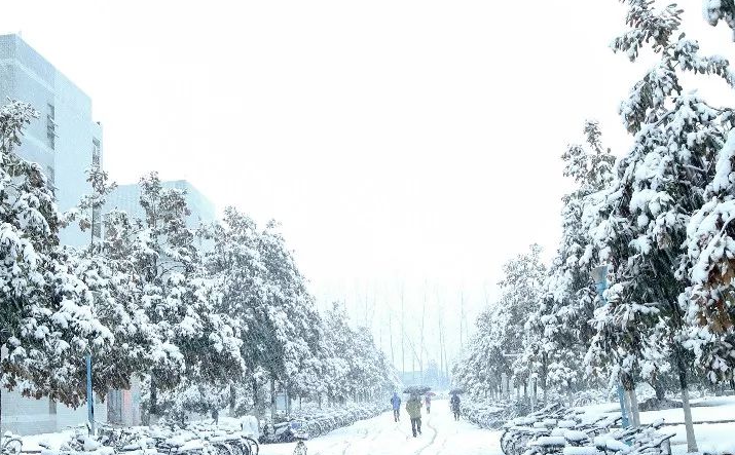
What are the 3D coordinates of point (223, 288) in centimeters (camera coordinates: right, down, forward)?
(-572, 241, 3089)

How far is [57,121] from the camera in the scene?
43137 mm

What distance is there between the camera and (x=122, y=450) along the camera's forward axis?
1489 cm

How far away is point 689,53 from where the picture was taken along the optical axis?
11850mm

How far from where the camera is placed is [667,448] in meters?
9.76

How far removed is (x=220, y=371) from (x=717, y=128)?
60.0 ft

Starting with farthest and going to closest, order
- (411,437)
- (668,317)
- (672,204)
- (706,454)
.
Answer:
(411,437), (668,317), (672,204), (706,454)

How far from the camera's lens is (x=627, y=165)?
1180 centimetres

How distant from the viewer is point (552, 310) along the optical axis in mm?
21434

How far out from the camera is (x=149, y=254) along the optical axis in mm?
24081

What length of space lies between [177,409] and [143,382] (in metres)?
11.4

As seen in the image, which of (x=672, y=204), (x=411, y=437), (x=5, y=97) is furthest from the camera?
(x=5, y=97)

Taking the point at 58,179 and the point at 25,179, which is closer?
the point at 25,179

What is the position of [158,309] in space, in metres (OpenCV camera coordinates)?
(-6.31, 2.49, 23.38)

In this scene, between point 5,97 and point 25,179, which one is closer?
point 25,179

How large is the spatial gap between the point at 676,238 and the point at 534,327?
1459cm

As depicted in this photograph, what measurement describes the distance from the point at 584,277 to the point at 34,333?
12.0m

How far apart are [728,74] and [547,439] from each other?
622cm

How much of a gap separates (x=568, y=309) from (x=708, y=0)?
13.1 meters

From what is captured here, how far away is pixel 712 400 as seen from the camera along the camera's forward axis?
111 ft

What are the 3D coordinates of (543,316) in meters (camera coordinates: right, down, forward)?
(4.63, 2.40, 21.39)

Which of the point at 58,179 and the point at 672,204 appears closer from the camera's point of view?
the point at 672,204

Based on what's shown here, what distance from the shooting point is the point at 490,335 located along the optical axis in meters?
41.8
